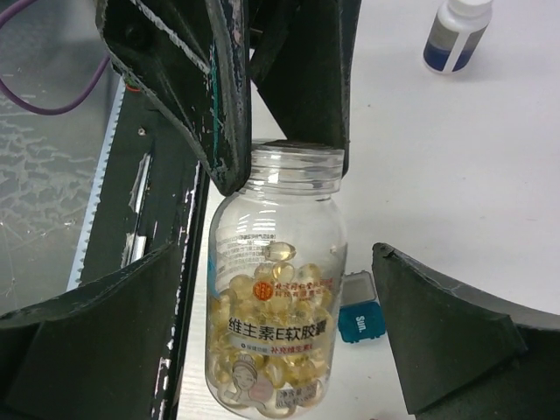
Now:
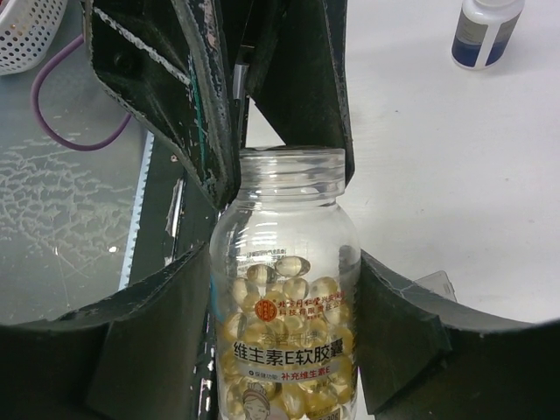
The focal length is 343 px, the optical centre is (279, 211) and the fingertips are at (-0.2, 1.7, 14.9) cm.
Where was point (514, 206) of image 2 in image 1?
[468, 203]
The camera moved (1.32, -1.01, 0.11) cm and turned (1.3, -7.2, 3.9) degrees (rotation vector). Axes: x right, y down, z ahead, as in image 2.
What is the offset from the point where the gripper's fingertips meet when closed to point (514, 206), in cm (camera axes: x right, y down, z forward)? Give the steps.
Same point in image 1: (468, 203)
Lens distortion: small
Without the rotation = (468, 203) rotated by (-1.3, 7.2, -3.9) degrees = (528, 195)
Disparity in x = 528 - 514 = 14 px
Pixels from centre = 528 - 279 = 249 px
Depth = (focal length * move right - pixels from centre * move ahead) / disparity = (343 * 1.32 - 249 * 0.11) / 14 = (452.76 - 27.39) / 14 = 425.37 / 14 = 30.4 cm
Right of the camera: about 21.0 cm
Down from the camera: about -0.5 cm
Offset = (right, down, depth) - fingertips = (21.0, -0.5, 30.4) - (-0.2, 1.7, 14.9) = (21.2, -2.2, 15.5) cm
Between the fingers? no
